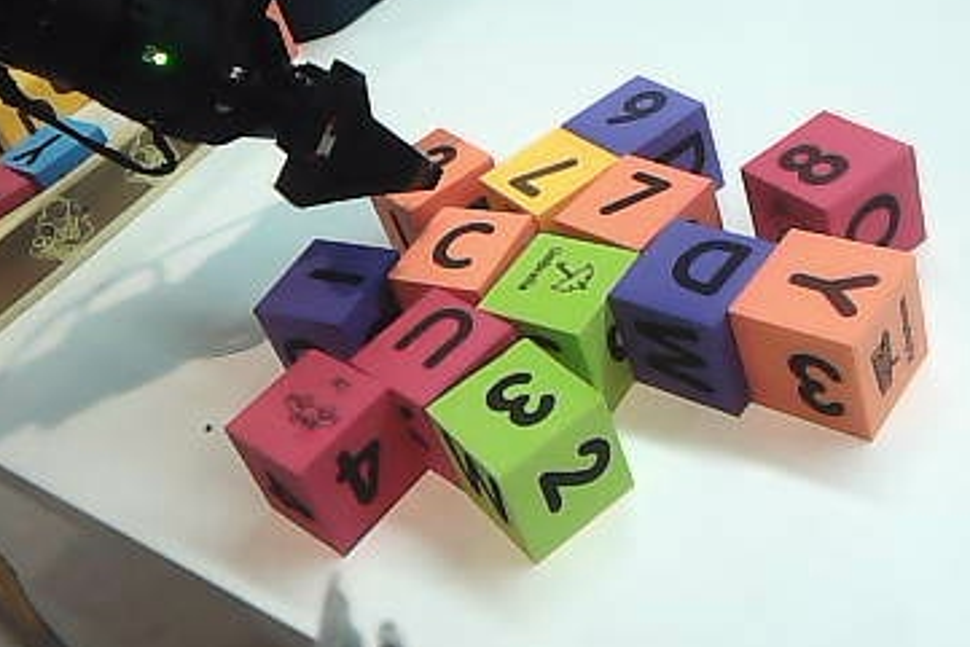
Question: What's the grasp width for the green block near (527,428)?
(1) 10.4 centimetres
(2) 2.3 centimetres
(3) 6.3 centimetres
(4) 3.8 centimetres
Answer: 3

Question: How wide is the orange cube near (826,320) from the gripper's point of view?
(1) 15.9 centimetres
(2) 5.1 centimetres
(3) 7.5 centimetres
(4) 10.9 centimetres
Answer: 3

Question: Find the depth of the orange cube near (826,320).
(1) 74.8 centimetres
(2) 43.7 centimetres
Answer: 2

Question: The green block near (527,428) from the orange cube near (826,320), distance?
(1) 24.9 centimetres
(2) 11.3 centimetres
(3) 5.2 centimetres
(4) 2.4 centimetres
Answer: 2

